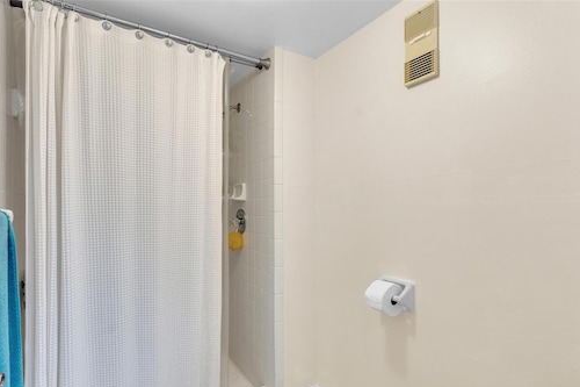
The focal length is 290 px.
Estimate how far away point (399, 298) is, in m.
1.233
